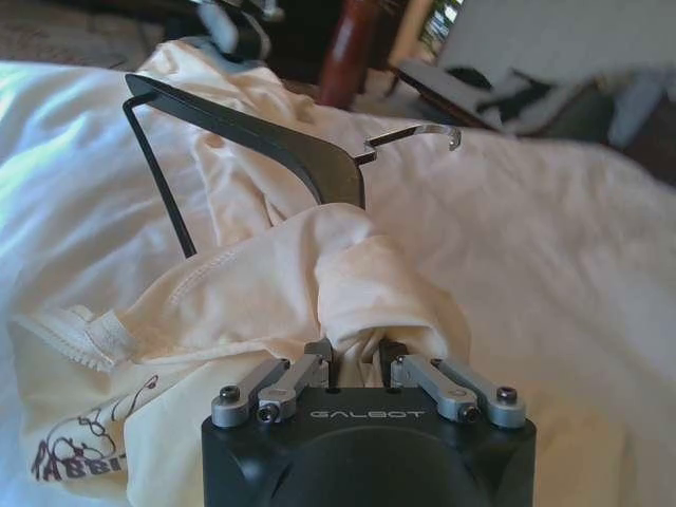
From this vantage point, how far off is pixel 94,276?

roughly 334mm

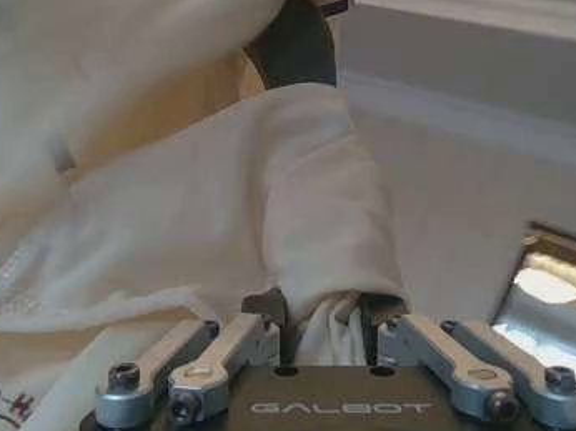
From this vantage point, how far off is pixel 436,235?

roughly 3701mm

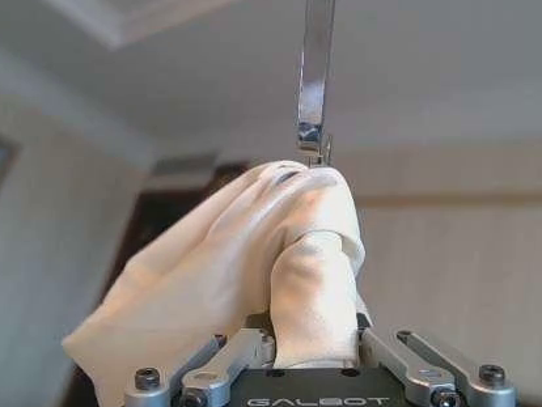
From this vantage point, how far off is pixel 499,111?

roughly 2338mm

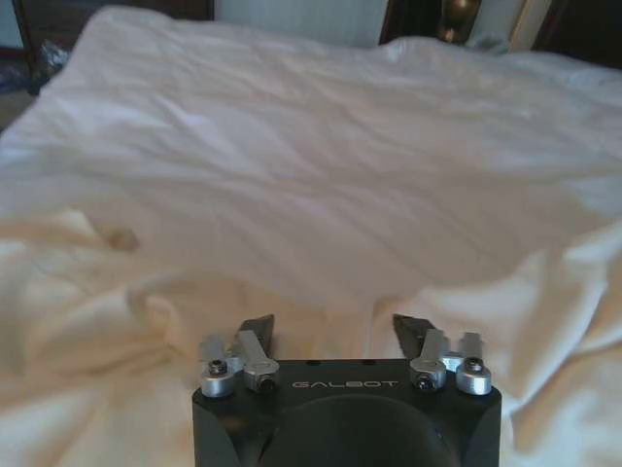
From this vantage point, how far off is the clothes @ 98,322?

roughly 187mm

